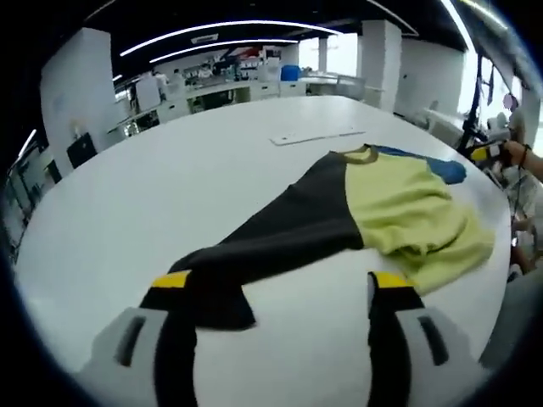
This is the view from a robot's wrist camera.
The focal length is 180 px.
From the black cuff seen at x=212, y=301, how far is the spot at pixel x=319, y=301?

About 11 cm.

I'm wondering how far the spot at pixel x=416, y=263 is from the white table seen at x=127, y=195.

About 53 cm.

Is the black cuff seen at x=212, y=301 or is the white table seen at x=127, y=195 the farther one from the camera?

The white table.

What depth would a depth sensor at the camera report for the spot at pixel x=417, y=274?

About 16 cm.

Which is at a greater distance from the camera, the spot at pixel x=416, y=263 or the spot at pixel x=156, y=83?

The spot at pixel x=156, y=83.

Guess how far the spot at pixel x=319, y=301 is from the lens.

About 15 cm.

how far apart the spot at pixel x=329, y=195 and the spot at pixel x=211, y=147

About 32 cm.

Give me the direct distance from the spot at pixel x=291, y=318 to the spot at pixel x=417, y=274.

About 16 cm.

